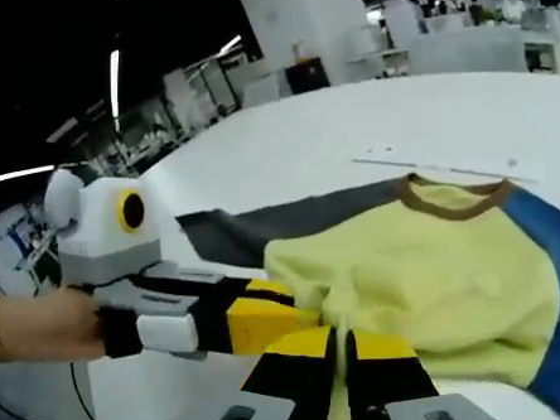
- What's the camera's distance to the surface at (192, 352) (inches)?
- 4.8 in.
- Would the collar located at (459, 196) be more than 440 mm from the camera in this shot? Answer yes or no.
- No.
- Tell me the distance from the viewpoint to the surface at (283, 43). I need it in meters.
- 2.632 m.
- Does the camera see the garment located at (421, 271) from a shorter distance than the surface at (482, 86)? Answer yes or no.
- Yes.
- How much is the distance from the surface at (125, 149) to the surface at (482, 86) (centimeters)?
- 556.0 cm.
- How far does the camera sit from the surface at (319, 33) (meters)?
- 2.265 m.
